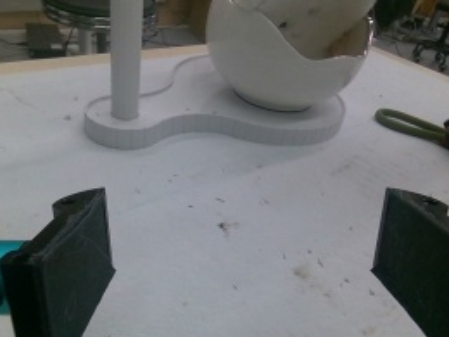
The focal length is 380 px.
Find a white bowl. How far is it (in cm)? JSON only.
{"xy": [285, 82], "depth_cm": 28.6}
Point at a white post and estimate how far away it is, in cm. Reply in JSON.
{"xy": [128, 76], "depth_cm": 25.9}
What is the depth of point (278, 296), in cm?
19.0
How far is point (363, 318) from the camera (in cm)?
18.7
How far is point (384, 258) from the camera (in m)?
0.10
